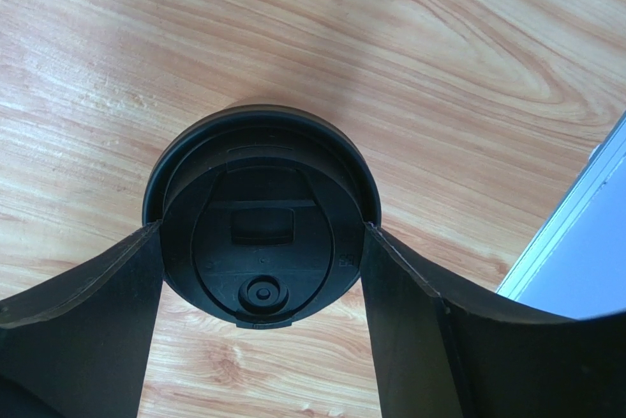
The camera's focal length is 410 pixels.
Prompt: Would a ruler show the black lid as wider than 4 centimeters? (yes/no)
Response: Yes

